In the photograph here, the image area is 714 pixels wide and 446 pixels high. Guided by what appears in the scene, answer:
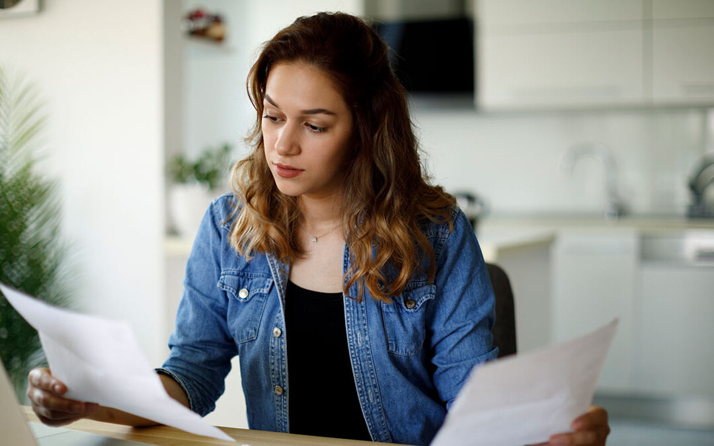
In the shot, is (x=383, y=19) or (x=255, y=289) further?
(x=383, y=19)

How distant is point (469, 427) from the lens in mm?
714

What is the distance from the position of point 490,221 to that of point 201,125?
6.91 ft

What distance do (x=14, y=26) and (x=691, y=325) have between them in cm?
343

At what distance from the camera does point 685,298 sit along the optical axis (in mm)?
3506

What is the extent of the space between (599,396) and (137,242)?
100 inches

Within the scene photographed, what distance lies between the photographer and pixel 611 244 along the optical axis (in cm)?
359

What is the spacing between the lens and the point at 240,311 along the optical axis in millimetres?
1255

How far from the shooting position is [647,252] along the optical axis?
11.8 ft

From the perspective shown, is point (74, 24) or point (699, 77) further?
point (699, 77)

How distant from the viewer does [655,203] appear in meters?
4.12

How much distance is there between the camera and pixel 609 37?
374cm

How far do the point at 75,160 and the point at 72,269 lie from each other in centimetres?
43

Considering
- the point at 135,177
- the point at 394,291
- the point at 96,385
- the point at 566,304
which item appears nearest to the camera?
the point at 96,385

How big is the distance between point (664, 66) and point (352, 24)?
9.82 ft

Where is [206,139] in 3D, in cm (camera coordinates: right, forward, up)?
(-105, 482, 59)

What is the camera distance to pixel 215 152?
2.59 m

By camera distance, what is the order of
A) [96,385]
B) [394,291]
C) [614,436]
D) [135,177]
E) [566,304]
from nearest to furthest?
1. [96,385]
2. [394,291]
3. [135,177]
4. [614,436]
5. [566,304]

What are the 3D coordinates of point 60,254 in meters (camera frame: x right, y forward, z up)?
(-1.14, 2.64, -0.12)

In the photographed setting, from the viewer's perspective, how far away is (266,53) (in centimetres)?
123

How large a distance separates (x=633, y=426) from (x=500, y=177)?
65.8 inches

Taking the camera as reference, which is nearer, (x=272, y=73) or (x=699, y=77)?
(x=272, y=73)

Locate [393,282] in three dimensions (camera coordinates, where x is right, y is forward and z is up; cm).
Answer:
(6, 122, -10)
